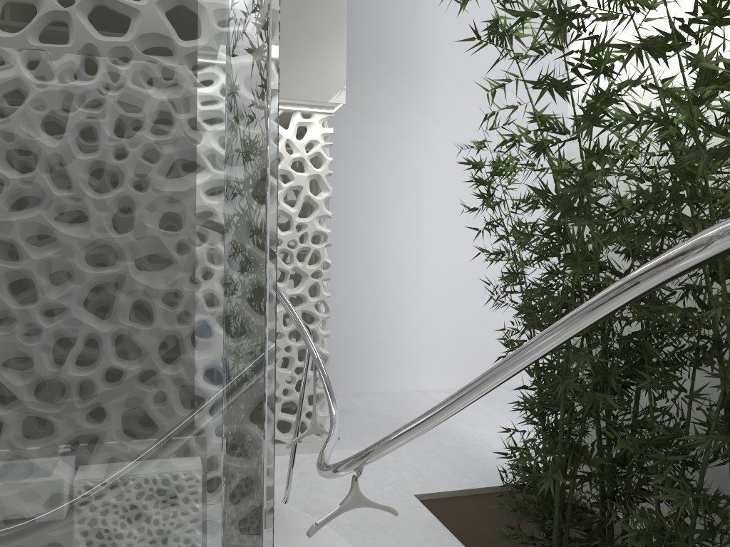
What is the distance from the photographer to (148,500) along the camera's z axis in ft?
3.06

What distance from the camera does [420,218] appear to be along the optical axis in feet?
27.8

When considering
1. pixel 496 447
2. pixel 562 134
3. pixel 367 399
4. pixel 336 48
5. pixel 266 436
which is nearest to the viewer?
pixel 266 436

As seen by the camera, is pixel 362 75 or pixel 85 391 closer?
pixel 85 391

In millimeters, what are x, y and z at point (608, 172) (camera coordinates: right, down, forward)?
(1179, -492, 3062)

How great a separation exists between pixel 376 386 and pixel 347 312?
1.08m

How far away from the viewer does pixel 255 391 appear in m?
0.97

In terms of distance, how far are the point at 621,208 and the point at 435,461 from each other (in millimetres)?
3111

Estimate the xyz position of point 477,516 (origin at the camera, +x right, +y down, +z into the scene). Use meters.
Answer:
(0.82, 1.76, 4.58)

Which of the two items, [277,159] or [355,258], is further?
[355,258]

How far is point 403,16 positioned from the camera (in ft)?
27.3

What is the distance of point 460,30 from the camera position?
8.56m

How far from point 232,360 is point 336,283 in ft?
23.7

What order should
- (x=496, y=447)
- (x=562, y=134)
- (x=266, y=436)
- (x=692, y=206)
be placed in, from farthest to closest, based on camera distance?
(x=496, y=447), (x=562, y=134), (x=692, y=206), (x=266, y=436)

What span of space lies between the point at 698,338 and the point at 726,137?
106cm

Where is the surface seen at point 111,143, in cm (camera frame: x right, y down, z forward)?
(-36, -18, 90)

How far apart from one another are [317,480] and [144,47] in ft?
15.3

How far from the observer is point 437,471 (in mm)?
5385

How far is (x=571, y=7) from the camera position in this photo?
11.3ft

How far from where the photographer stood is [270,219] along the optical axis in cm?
97

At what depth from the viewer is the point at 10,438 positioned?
0.87 meters

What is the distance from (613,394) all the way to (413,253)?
4.89 m

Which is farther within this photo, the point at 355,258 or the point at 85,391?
the point at 355,258
